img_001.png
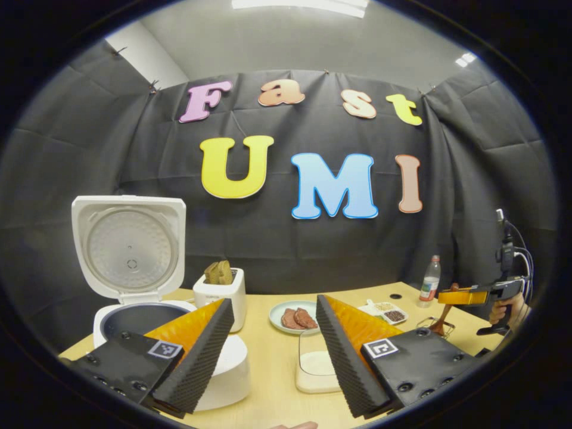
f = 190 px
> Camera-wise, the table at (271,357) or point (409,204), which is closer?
The table at (271,357)
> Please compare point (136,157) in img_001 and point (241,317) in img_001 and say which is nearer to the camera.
Point (241,317) in img_001
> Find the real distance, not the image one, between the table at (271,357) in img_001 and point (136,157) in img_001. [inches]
47.6 inches
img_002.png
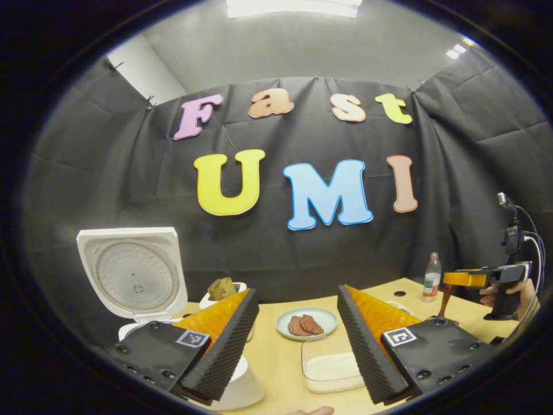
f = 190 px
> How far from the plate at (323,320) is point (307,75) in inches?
109.9 inches
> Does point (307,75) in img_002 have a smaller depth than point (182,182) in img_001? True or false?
False
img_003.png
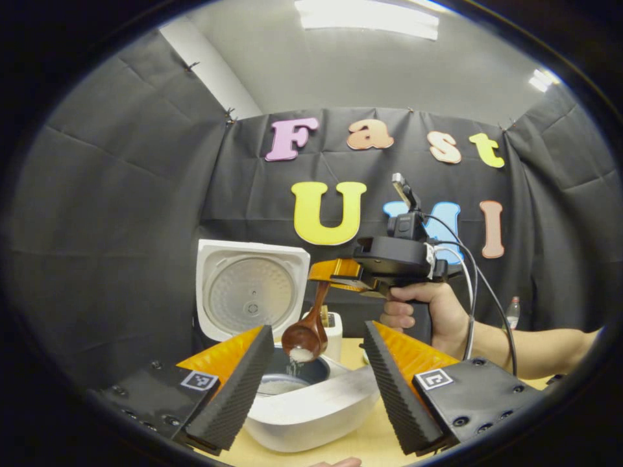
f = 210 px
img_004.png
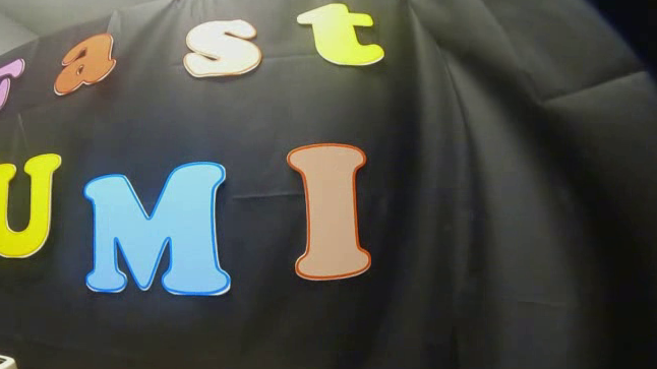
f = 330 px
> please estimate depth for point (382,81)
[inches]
29.7 inches
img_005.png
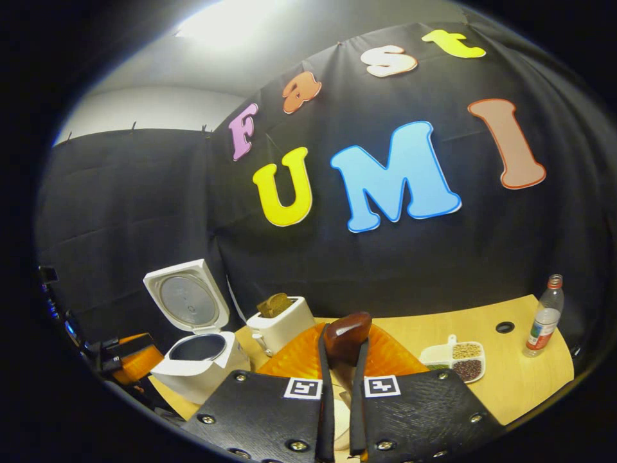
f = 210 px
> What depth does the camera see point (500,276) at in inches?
14.3 inches
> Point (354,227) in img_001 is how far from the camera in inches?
32.4 inches
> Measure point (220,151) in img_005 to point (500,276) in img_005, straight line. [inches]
58.0 inches
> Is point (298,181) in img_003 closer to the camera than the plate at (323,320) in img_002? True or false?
False
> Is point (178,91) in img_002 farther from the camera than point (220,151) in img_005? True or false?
True
